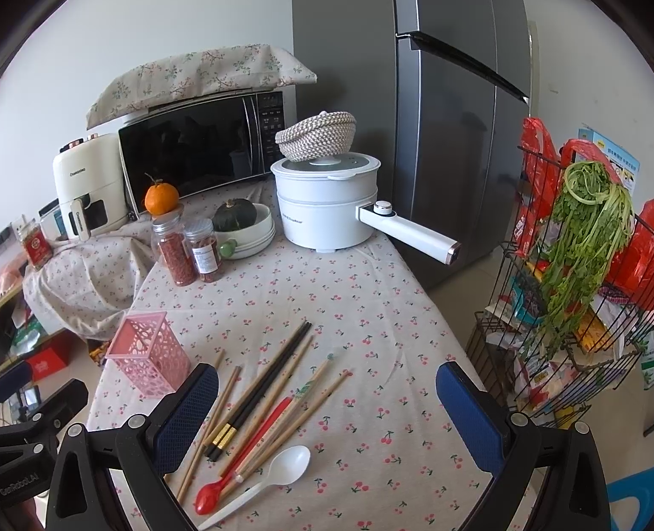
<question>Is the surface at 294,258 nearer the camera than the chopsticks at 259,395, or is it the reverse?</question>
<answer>the chopsticks at 259,395</answer>
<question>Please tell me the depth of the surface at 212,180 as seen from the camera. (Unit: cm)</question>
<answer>63.7cm</answer>
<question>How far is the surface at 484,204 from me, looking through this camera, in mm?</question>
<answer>839mm</answer>
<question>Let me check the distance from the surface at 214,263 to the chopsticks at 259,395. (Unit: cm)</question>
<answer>29.0cm</answer>
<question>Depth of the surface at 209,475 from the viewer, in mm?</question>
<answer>199mm</answer>
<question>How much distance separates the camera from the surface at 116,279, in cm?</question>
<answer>57.5cm</answer>
